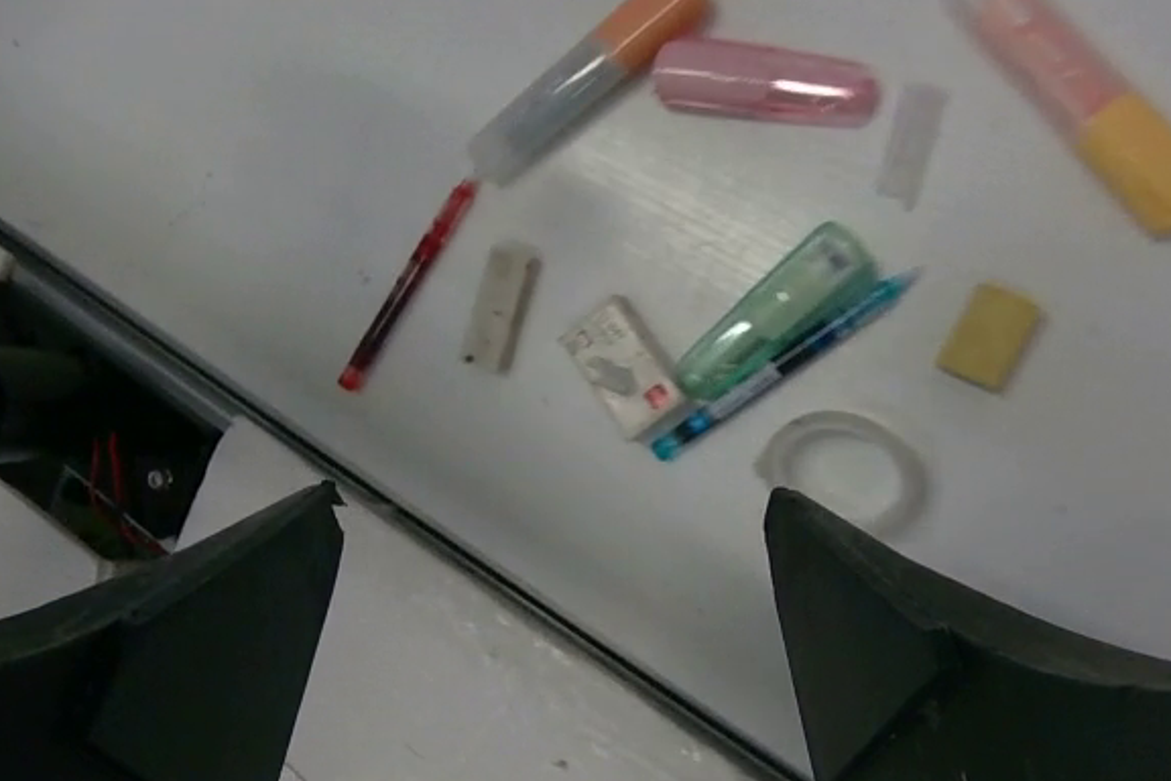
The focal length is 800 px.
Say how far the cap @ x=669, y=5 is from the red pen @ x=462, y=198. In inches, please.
About 4.7 in, straight-line.
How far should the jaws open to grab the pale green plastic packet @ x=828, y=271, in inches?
Just about 1.0 in.
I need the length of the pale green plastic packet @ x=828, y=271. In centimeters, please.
That's around 8.4 cm.
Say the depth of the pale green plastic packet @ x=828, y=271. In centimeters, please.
Roughly 29.3 cm.
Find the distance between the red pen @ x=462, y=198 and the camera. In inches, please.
Somewhere near 14.3 in.
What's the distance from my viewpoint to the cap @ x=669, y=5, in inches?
Maybe 12.3 in.
